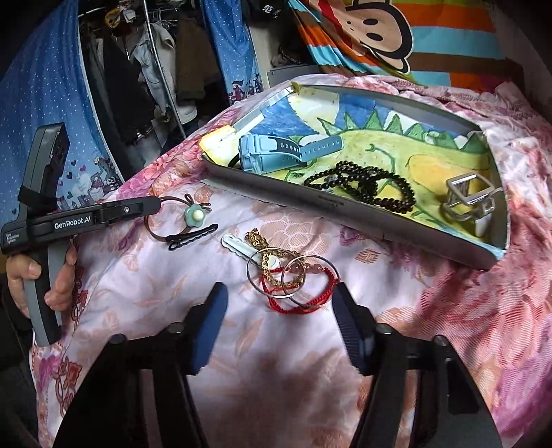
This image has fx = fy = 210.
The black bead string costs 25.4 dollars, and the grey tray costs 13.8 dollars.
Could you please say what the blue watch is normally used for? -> It is normally worn on the wrist to tell the time.
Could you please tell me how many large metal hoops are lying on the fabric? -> There are two large metal hoops on the fabric.
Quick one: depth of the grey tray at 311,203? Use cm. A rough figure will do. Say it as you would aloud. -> nineteen centimetres
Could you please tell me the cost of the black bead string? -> 25.4 dollars
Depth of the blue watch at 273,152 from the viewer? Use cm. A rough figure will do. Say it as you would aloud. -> twenty centimetres
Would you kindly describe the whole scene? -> A shallow grey tray with a colourful picture on its base sits on pink floral fabric, holding a blue watch, a string of black beads and a metallic clip-like item. More accessories, including hoops, a gold chain and a red string bracelet, lie in front of it. On the left a hand holds a gripper tool, and clothes hang beside blue curtains in the background.
